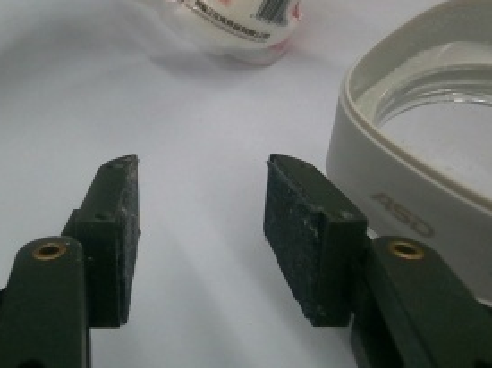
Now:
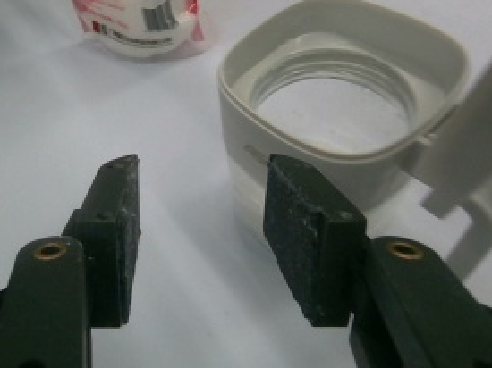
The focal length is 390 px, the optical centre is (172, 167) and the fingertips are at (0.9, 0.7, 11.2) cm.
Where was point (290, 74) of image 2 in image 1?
[419, 95]
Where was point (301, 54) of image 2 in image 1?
[439, 71]
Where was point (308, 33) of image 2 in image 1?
[453, 42]
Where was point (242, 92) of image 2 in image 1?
[365, 108]
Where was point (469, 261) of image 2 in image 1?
out of view
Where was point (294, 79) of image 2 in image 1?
[423, 102]
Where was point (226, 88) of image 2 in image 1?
[349, 101]
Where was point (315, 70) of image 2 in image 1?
[455, 92]
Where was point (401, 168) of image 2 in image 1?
out of view
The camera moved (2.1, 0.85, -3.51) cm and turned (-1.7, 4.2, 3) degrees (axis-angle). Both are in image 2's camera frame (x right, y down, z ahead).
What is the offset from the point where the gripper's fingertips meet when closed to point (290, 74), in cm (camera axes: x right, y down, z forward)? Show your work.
Match in image 1: (419, 95)
Lens distortion: small
Corrected for the turn = (419, 95) rotated by (1.7, -4.2, -3) degrees = (378, 75)
Parallax in x = 378 - 290 = 88 px
Pixels from centre = 378 - 172 = 206 px
Depth = (focal length * move right - pixels from centre * move ahead) / parallax = (390 * 2.1 - 206 * (-3.51)) / 88 = (819 - (-723.06)) / 88 = 1542.06 / 88 = 17.5 cm
Right of the camera = (x - centre x) * depth / focal length = (290 - 172) * 17.5 / 390 = 5.3 cm
Down from the camera = (y - centre y) * depth / focal length = (74 - 167) * 17.5 / 390 = -4.2 cm
From the fingertips = (right, down, depth) - fingertips = (5.3, -4.2, 17.5) - (0.9, 0.7, 11.2) = (4.4, -4.9, 6.3) cm
Between the fingers? no
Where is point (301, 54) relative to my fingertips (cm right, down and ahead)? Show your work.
Match in image 1: (439, 71)
Lens distortion: small
Corrected for the turn = (439, 71) rotated by (1.7, -4.2, -3) degrees = (396, 51)
Parallax in x = 396 - 301 = 95 px
Pixels from centre = 396 - 172 = 224 px
Depth = (focal length * move right - pixels from centre * move ahead) / parallax = (390 * 2.1 - 224 * (-3.51)) / 95 = (819 - (-786.24)) / 95 = 1605.24 / 95 = 16.9 cm
Right of the camera = (x - centre x) * depth / focal length = (301 - 172) * 16.9 / 390 = 5.6 cm
Down from the camera = (y - centre y) * depth / focal length = (54 - 167) * 16.9 / 390 = -4.9 cm
From the fingertips = (right, down, depth) - fingertips = (5.6, -4.9, 16.9) - (0.9, 0.7, 11.2) = (4.7, -5.6, 5.7) cm
Between the fingers? no
